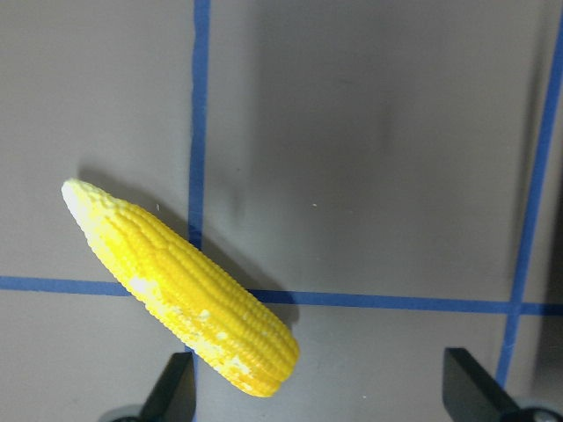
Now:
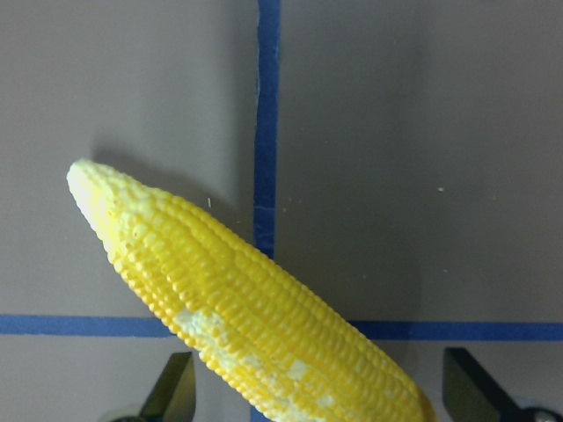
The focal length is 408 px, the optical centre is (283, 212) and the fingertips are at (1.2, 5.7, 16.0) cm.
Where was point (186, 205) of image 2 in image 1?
[139, 211]
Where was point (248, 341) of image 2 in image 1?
[174, 298]
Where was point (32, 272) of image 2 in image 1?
[36, 249]
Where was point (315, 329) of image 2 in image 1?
[218, 292]
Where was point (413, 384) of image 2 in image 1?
[285, 330]
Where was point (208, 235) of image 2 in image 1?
[152, 231]
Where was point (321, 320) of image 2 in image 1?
[224, 287]
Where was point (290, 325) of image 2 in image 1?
[201, 289]
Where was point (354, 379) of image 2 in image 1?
[241, 323]
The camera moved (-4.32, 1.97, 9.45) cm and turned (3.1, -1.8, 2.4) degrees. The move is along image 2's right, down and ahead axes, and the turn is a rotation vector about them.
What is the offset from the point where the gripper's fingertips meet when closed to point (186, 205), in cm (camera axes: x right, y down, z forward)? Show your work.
Same point in image 1: (139, 211)
Lens distortion: small
Corrected for the turn = (139, 211) rotated by (-3.1, 1.8, -2.4) degrees = (154, 239)
Disparity in y = 239 − 205 = 34 px
Pixels from centre = 239 − 212 = 27 px
Depth = (focal length × move down − pixels from centre × move ahead) ÷ disparity = (408 × 1.97 − 27 × 9.45) ÷ 34 = (803.76 − 255.15) ÷ 34 = 548.61 ÷ 34 = 16.1 cm
Right of the camera = (x − centre x) × depth ÷ focal length = (186 − 283) × 16.1 ÷ 408 = -3.8 cm
Down from the camera = (y − centre y) × depth ÷ focal length = (205 − 212) × 16.1 ÷ 408 = -0.3 cm
Offset = (right, down, depth) − fingertips = (-3.8, -0.3, 16.1) − (1.2, 5.7, 16.0) = (-5.0, -6.0, 0.1) cm
If I closed now, would that point be between the fingertips? no
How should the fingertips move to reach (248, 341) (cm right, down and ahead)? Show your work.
Same point in image 1: (174, 298)
Lens distortion: small
Corrected for the turn = (174, 298) rotated by (-3.1, 1.8, -2.4) degrees = (190, 325)
Disparity in x = 190 − 248 = -58 px
Pixels from centre = 190 − 283 = -93 px
Depth = (focal length × move right − pixels from centre × move ahead) ÷ disparity = (408 × (-4.32) − (-93) × 9.45) ÷ (-58) = (-1762.56 − (-878.85)) ÷ (-58) = -883.71 ÷ (-58) = 15.2 cm
Right of the camera = (x − centre x) × depth ÷ focal length = (248 − 283) × 15.2 ÷ 408 = -1.3 cm
Down from the camera = (y − centre y) × depth ÷ focal length = (341 − 212) × 15.2 ÷ 408 = 4.8 cm
Offset = (right, down, depth) − fingertips = (-1.3, 4.8, 15.2) − (1.2, 5.7, 16.0) = (-2.5, -0.9, -0.8) cm
If I closed now, would that point be between the fingertips? maybe
